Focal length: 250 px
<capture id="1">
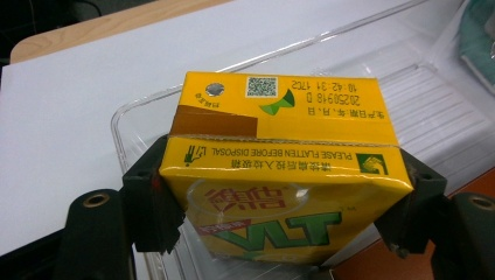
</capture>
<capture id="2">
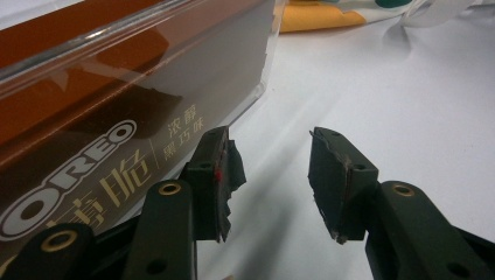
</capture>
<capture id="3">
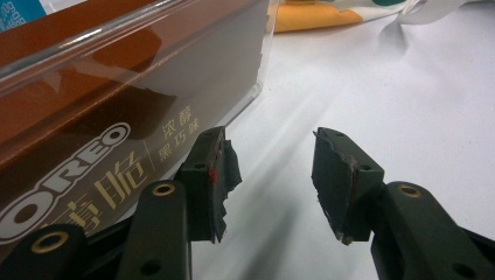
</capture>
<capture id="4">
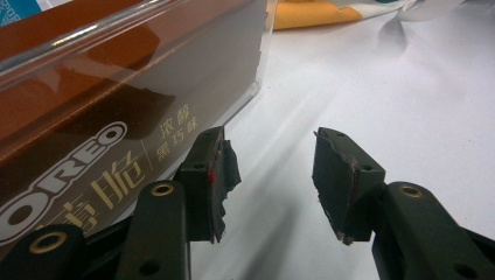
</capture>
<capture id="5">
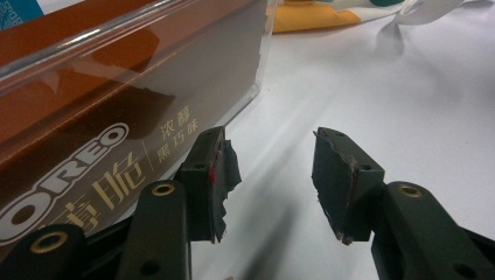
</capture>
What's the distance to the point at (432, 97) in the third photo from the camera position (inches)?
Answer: 7 inches
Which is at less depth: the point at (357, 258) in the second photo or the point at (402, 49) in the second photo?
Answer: the point at (357, 258) in the second photo
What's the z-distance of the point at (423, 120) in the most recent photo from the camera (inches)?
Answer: 6 inches
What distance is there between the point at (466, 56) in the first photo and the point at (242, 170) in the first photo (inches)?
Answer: 11 inches
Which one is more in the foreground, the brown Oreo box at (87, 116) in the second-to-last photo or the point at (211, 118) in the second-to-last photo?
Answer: the brown Oreo box at (87, 116) in the second-to-last photo
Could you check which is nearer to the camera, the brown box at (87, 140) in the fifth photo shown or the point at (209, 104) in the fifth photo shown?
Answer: the brown box at (87, 140) in the fifth photo shown
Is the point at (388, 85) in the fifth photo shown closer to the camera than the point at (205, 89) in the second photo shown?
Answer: no
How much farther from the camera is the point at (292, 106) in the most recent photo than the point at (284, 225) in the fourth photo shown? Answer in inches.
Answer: 2 inches
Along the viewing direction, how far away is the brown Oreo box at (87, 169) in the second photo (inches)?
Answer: 3 inches
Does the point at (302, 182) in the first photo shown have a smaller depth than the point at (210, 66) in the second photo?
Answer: yes
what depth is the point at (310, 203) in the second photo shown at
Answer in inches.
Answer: 5 inches
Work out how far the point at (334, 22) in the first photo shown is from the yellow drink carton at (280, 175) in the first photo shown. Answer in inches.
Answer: 11 inches
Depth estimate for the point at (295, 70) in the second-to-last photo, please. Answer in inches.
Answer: 7 inches
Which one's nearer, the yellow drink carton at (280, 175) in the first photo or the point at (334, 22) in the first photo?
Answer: the yellow drink carton at (280, 175) in the first photo
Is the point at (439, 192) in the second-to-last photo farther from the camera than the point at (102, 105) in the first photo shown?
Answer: no
